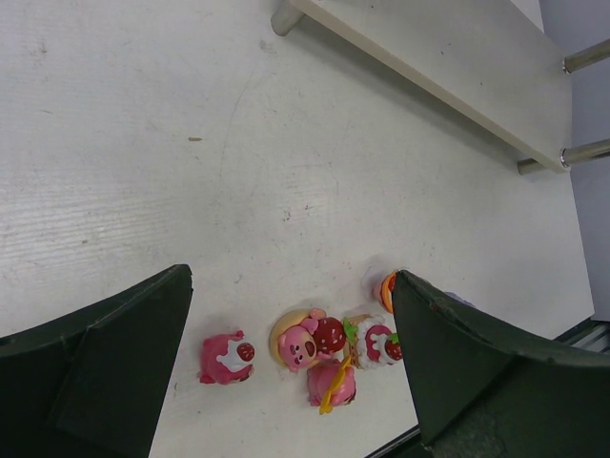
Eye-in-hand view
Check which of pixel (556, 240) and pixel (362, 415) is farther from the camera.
Pixel (556, 240) is further away.
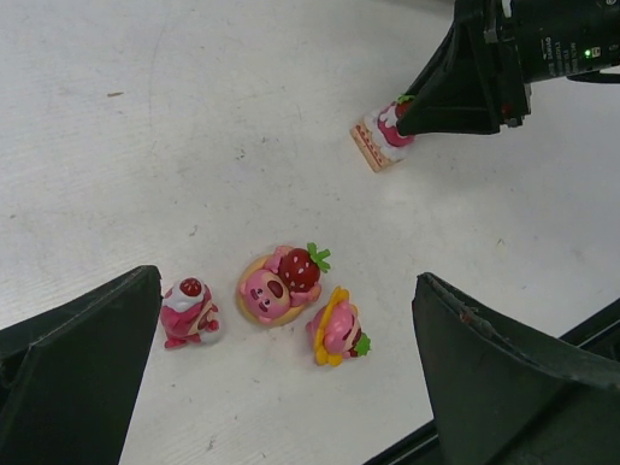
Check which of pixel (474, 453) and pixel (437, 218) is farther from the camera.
Pixel (437, 218) is further away.
